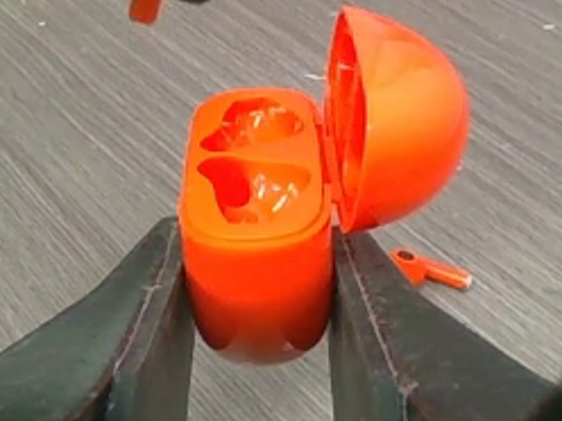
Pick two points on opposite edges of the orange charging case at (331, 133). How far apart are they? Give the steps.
Physical size ≈ 4.8 cm
Edge pixels: (192, 305), (415, 31)
Apparent size = √((415 - 192)² + (305 - 31)²) = 353 px
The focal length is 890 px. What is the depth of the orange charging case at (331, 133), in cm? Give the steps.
Distance from the camera = focal length × physical size / apparent size = 890 × 4.8 / 353 = 12.1 cm
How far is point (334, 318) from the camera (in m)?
0.123
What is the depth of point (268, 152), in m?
0.128
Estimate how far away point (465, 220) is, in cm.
36.2
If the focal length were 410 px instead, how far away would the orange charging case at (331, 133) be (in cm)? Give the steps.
Distance from the camera = focal length × physical size / apparent size = 410 × 4.8 / 353 = 5.6 cm
